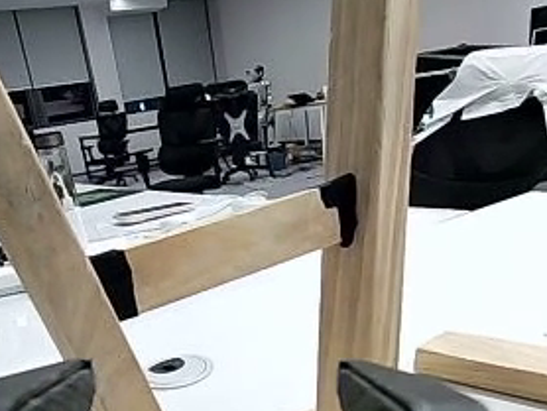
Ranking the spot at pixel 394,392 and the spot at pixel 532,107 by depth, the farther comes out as the spot at pixel 532,107.
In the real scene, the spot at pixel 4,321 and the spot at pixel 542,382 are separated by 0.530 m, point to point.
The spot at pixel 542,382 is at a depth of 0.336 m.
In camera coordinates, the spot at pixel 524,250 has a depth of 0.631 m.
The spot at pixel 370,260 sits 0.253 m from the camera.
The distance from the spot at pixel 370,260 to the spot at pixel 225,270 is 0.065 m.
